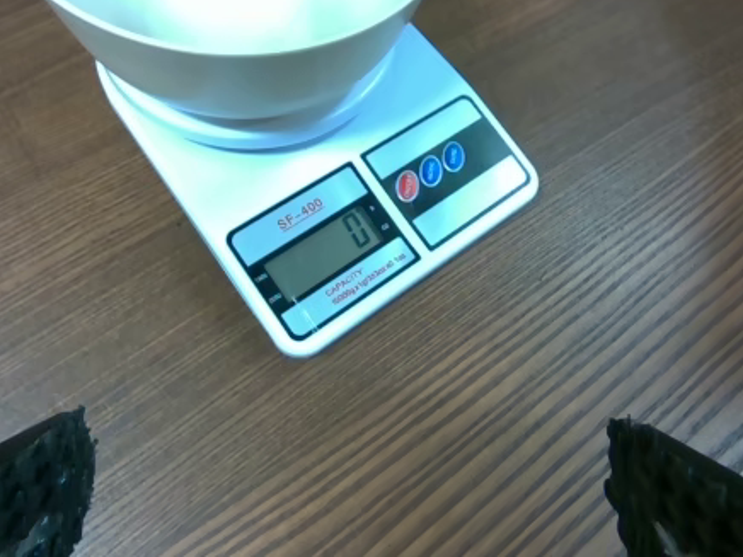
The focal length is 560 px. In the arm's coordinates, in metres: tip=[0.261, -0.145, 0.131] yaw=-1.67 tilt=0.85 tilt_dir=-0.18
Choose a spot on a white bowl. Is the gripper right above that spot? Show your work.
White bowl: at (242, 28)
Spot straight below the gripper: (327, 467)
Offset right in the image ≈ -0.047 m
Offset up in the image ≈ 0.189 m
Image right, in the arm's axes = (cos(yaw), sin(yaw)) = (cos(-1.67), sin(-1.67)) = (-0.099, -0.995)
Image up, in the arm's axes = (-sin(yaw), cos(yaw)) = (0.995, -0.099)
Move = offset right × image right + offset up × image up = -0.047 × (-0.099, -0.995) + 0.189 × (0.995, -0.099) = (0.193, 0.028) m
Goal = tip + move = (0.261, -0.145) + (0.193, 0.028) = (0.454, -0.117) m
Distance to move = √(0.193² + 0.028²) = 0.195 m
Lined up (within 0.02 m)? 0.195 ≥ 0.02, so no
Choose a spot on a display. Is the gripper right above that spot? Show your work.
Display: at (317, 258)
Spot straight below the gripper: (327, 467)
Offset right in the image ≈ -0.007 m
Offset up in the image ≈ 0.085 m
Image right, in the arm's axes = (cos(yaw), sin(yaw)) = (cos(-1.67), sin(-1.67)) = (-0.099, -0.995)
Image up, in the arm's axes = (-sin(yaw), cos(yaw)) = (0.995, -0.099)
Move = offset right × image right + offset up × image up = -0.007 × (-0.099, -0.995) + 0.085 × (0.995, -0.099) = (0.085, -0.001) m
Goal = tip + move = (0.261, -0.145) + (0.085, -0.001) = (0.346, -0.146) m
Distance to move = √(0.085² + (-0.001)²) = 0.085 m
Lined up (within 0.02 m)? 0.085 ≥ 0.02, so no
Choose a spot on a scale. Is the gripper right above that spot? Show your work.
Scale: at (339, 196)
Spot straight below the gripper: (327, 467)
Offset right in the image ≈ 0.002 m
Offset up in the image ≈ 0.114 m
Image right, in the arm's axes = (cos(yaw), sin(yaw)) = (cos(-1.67), sin(-1.67)) = (-0.099, -0.995)
Image up, in the arm's axes = (-sin(yaw), cos(yaw)) = (0.995, -0.099)
Move = offset right × image right + offset up × image up = 0.002 × (-0.099, -0.995) + 0.114 × (0.995, -0.099) = (0.113, -0.013) m
Goal = tip + move = (0.261, -0.145) + (0.113, -0.013) = (0.374, -0.158) m
Distance to move = √(0.113² + (-0.013)²) = 0.114 m
Lined up (within 0.02 m)? 0.114 ≥ 0.02, so no
